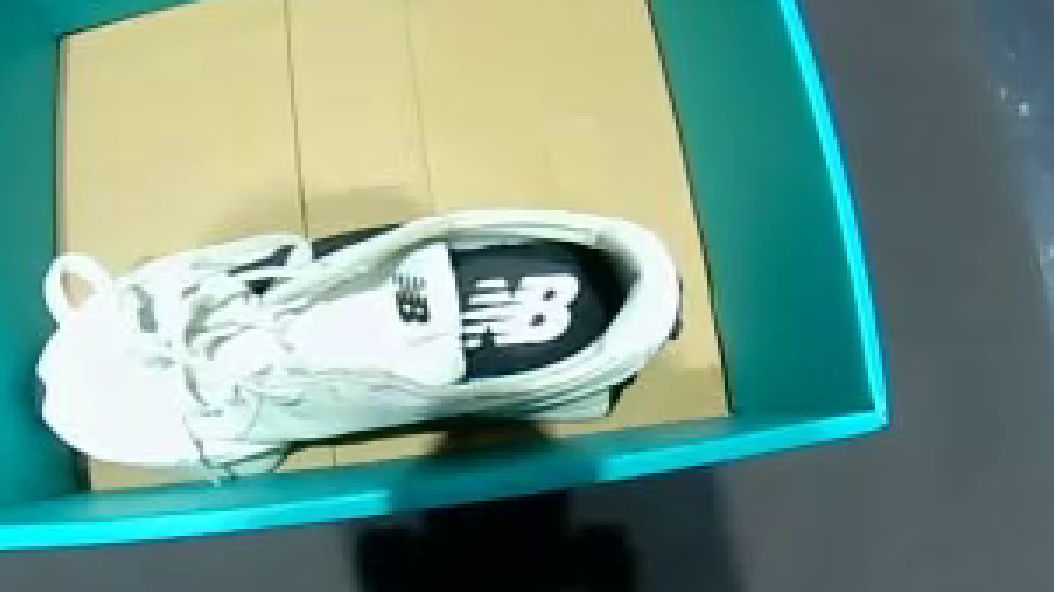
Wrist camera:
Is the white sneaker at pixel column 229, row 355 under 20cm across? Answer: Yes.
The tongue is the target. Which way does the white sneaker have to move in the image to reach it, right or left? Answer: Right.
